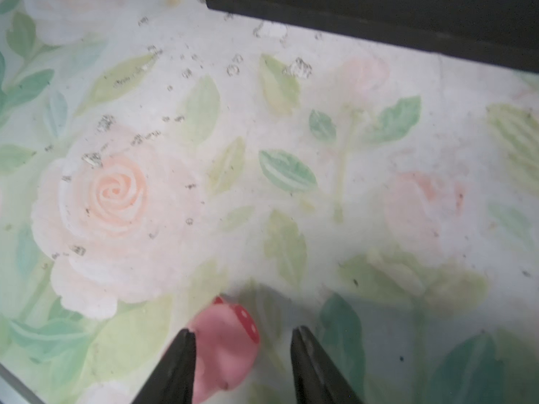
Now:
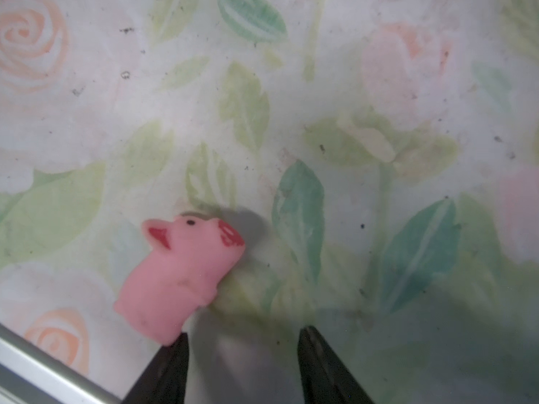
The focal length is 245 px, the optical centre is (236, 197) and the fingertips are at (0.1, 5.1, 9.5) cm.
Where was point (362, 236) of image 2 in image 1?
[402, 369]
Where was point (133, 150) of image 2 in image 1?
[194, 283]
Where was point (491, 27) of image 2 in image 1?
[500, 171]
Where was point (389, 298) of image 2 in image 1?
out of view
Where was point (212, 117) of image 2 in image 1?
[258, 256]
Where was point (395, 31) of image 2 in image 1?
[410, 179]
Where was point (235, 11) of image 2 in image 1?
[274, 168]
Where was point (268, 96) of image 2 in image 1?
[305, 236]
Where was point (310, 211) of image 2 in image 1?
[350, 343]
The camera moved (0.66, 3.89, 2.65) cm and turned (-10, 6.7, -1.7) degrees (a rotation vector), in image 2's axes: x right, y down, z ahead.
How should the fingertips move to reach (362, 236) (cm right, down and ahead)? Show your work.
Match in image 1: (402, 369)
Lens distortion: small, but non-square pixels can throw off triangulation
Estimated depth ≈ 10.4 cm
Right of the camera ≈ 5.4 cm
Down from the camera ≈ 1.5 cm
Offset = (right, down, depth) − fingertips = (5.4, 1.5, 10.4) − (0.1, 5.1, 9.5) = (5.3, -3.6, 0.9) cm
If I closed now, would that point be between the fingertips? no
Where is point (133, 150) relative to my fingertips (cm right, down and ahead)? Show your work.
Match in image 1: (194, 283)
Lens distortion: small, but non-square pixels can throw off triangulation
Estimated depth ≈ 10.8 cm
Right of the camera = (x − centre x) × depth / focal length = (133 − 236) × 10.8 / 245 = -4.5 cm
Down from the camera = (y − centre y) × depth / focal length = (150 − 197) × 10.8 / 245 = -2.1 cm
Offset = (right, down, depth) − fingertips = (-4.5, -2.1, 10.8) − (0.1, 5.1, 9.5) = (-4.6, -7.2, 1.3) cm
If I closed now, would that point be between the fingertips? no
